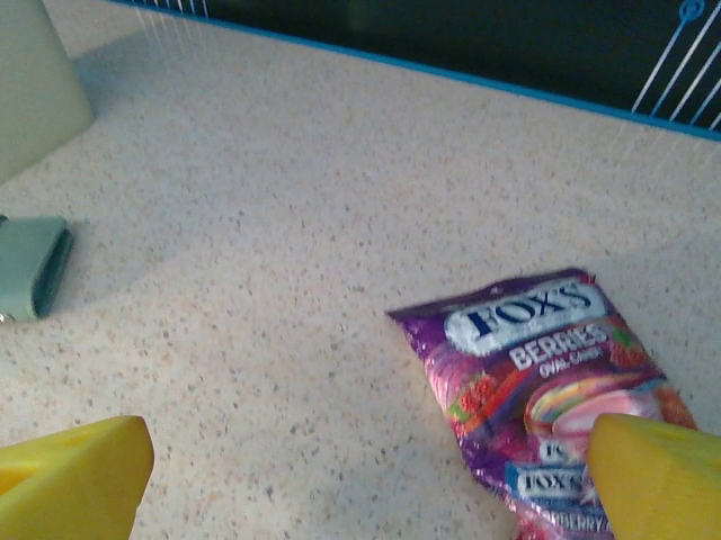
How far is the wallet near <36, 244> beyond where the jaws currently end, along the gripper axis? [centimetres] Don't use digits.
Eighteen centimetres
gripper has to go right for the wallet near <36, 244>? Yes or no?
No
